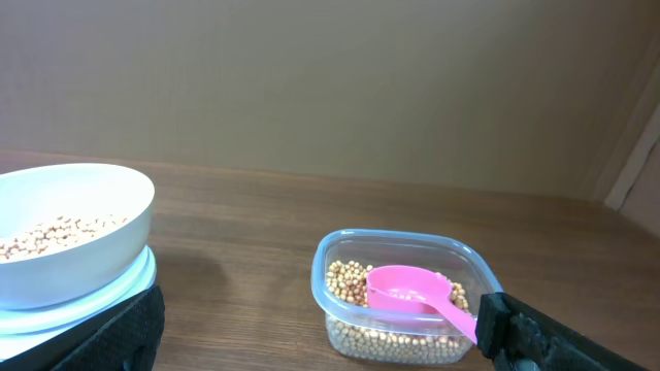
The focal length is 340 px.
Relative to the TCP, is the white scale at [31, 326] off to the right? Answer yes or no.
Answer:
no
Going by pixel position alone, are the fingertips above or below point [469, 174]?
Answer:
below
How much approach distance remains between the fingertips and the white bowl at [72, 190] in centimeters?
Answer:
24.7 centimeters
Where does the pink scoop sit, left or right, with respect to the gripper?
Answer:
right
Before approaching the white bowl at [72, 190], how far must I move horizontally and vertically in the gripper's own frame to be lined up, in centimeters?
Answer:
left: 27.4 centimeters, down: 8.2 centimeters
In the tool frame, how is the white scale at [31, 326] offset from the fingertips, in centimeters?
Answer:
left: 22.4 centimeters, down: 13.1 centimeters, forward: 11.1 centimeters
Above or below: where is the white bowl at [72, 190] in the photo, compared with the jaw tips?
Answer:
above
